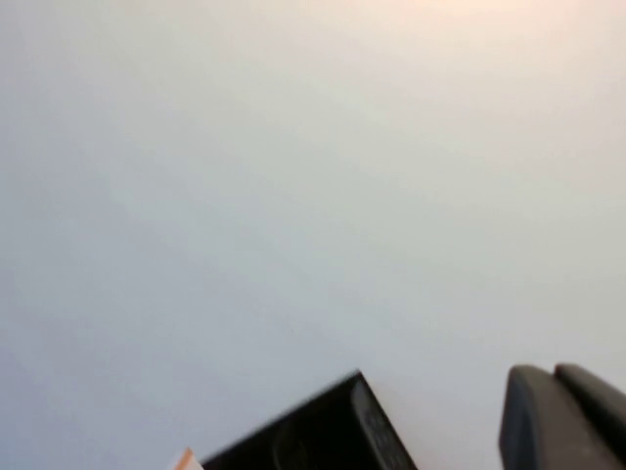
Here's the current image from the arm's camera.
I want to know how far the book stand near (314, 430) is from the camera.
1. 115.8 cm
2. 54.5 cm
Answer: 2
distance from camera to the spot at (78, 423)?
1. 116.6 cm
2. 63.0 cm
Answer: 2
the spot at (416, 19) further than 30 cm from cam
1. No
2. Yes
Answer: 2
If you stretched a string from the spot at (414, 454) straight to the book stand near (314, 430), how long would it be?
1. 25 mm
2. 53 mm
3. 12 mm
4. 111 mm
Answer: 4
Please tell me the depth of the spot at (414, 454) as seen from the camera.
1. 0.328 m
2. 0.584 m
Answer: 2
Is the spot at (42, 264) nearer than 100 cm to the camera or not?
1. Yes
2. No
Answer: 1
